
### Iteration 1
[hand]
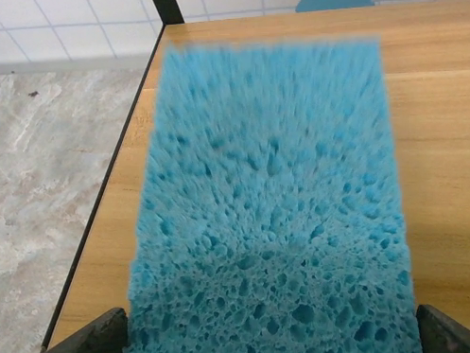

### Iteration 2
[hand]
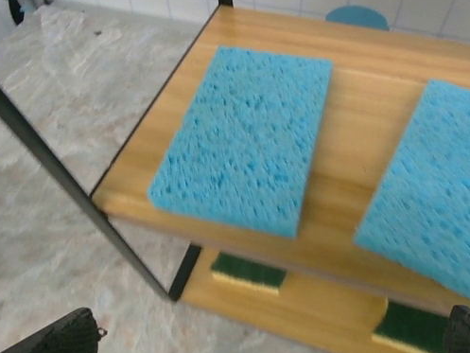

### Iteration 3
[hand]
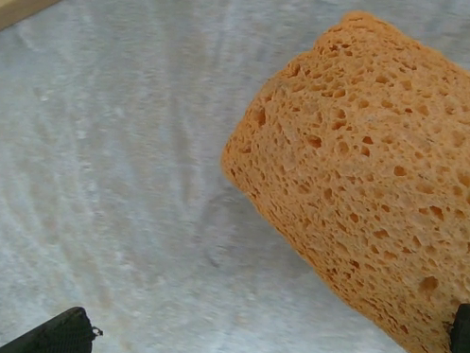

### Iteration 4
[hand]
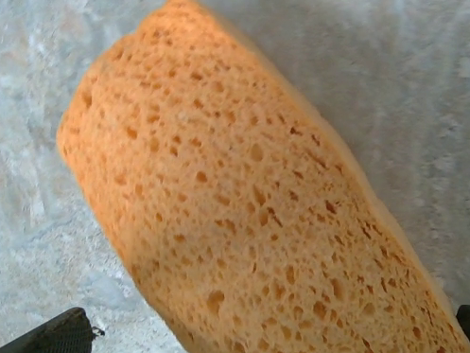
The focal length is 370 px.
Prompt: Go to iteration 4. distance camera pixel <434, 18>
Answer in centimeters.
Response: Roughly 9.5cm.

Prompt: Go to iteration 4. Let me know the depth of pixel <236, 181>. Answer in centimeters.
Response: Roughly 8.7cm.

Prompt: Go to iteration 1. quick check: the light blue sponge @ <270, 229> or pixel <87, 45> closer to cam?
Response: The light blue sponge @ <270, 229>.

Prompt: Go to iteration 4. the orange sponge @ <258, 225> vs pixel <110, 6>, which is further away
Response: Pixel <110, 6>.

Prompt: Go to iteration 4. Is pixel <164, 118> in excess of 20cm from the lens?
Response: Nope.

